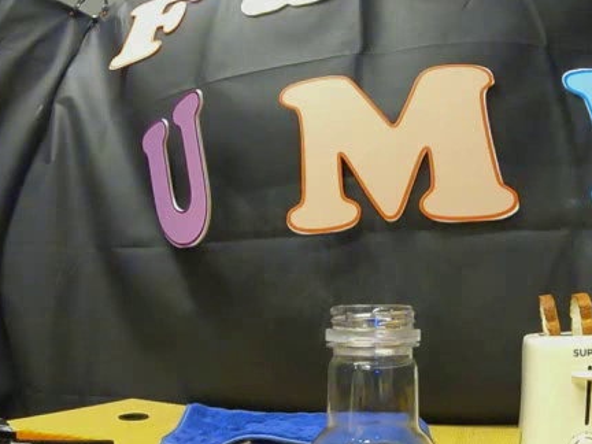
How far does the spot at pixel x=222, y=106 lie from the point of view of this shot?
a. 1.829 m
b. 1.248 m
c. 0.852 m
c
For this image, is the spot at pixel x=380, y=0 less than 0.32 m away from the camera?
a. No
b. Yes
a
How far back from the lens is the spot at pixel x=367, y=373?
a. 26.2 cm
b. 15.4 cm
b
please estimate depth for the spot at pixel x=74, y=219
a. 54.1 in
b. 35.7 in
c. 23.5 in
b
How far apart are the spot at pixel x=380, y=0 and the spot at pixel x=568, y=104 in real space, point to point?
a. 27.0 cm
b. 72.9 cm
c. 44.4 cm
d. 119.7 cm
c
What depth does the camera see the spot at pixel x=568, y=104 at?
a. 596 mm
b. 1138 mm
a
